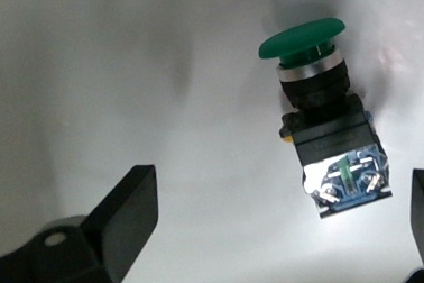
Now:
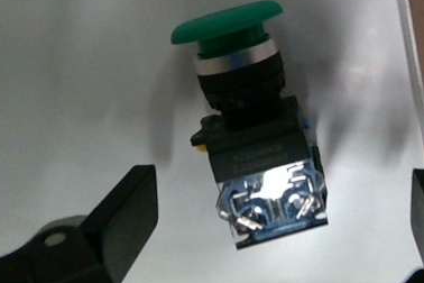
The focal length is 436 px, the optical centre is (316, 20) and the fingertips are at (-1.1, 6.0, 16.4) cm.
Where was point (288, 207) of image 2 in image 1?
[359, 183]
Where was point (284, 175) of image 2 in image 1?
[355, 157]
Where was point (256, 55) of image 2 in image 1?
[326, 65]
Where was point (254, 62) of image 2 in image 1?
[325, 70]
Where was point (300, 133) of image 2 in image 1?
[365, 124]
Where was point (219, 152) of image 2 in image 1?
[302, 142]
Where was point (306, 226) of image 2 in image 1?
[375, 198]
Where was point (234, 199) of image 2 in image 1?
[317, 178]
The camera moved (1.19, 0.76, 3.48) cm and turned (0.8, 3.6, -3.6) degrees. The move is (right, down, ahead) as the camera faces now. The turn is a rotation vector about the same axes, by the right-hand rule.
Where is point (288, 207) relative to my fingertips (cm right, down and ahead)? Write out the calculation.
In image 1: (359, 183)
Lens distortion: small
With the camera's turn undone = (359, 183) rotated by (-0.8, -3.6, 3.6) degrees = (321, 191)
Disparity in x = 321 − 288 = 33 px
Pixels from centre = 321 − 316 = 5 px
Depth = (focal length × move right − pixels from centre × move ahead) / disparity = (436 × 1.19 − 5 × 3.48) / 33 = (518.84 − 17.4) / 33 = 501.44 / 33 = 15.2 cm
Right of the camera = (x − centre x) × depth / focal length = (288 − 316) × 15.2 / 436 = -1.0 cm
Down from the camera = (y − centre y) × depth / focal length = (207 − 20) × 15.2 / 436 = 6.5 cm
From the fingertips = (right, down, depth) − fingertips = (-1.0, 6.5, 15.2) − (-1.1, 6.0, 16.4) = (0.1, 0.5, -1.2) cm
Would the fingertips close on that exact spot? yes
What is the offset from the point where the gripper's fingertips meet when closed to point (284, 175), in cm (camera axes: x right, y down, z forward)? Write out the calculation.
In image 1: (355, 157)
Lens distortion: small
With the camera's turn undone = (355, 157) rotated by (-0.8, -3.6, 3.6) degrees = (319, 165)
Disparity in x = 319 − 284 = 35 px
Pixels from centre = 319 − 316 = 3 px
Depth = (focal length × move right − pixels from centre × move ahead) / disparity = (436 × 1.19 − 3 × 3.48) / 35 = (518.84 − 10.44) / 35 = 508.4 / 35 = 14.5 cm
Right of the camera = (x − centre x) × depth / focal length = (284 − 316) × 14.5 / 436 = -1.1 cm
Down from the camera = (y − centre y) × depth / focal length = (175 − 20) × 14.5 / 436 = 5.2 cm
From the fingertips = (right, down, depth) − fingertips = (-1.1, 5.2, 14.5) − (-1.1, 6.0, 16.4) = (0.0, -0.8, -1.9) cm
Would the fingertips close on that exact spot? maybe
